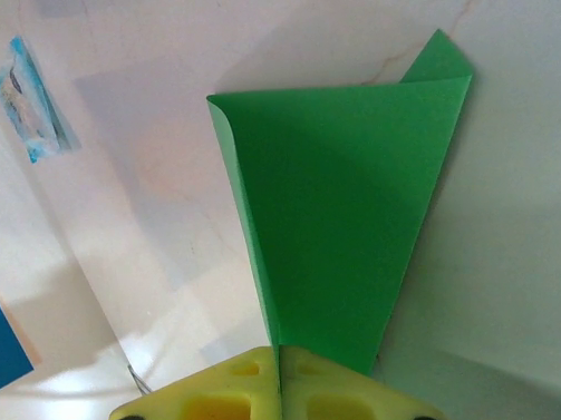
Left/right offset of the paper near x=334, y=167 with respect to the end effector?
Right by 1.2 centimetres.
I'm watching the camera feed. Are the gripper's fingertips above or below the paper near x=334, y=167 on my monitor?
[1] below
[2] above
1
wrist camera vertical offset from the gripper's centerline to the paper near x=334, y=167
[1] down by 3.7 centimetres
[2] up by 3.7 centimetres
2
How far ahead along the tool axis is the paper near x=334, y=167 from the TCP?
2.2 centimetres.
